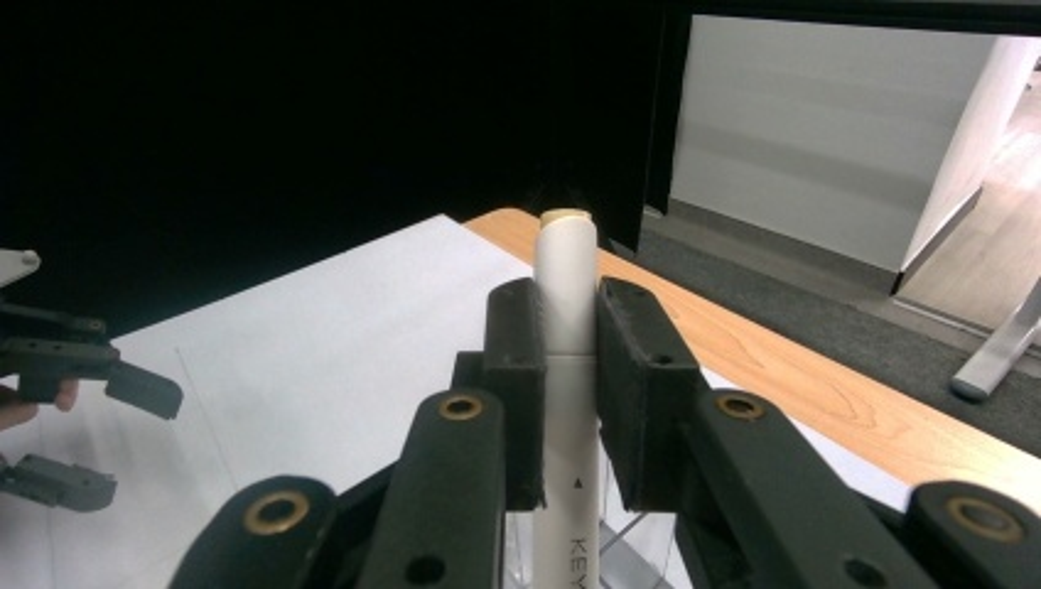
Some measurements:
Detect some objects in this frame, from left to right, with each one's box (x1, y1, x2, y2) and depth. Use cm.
white paper sheet: [0, 216, 906, 589]; 40.9 cm
metal furniture leg: [950, 280, 1041, 400]; 128.9 cm

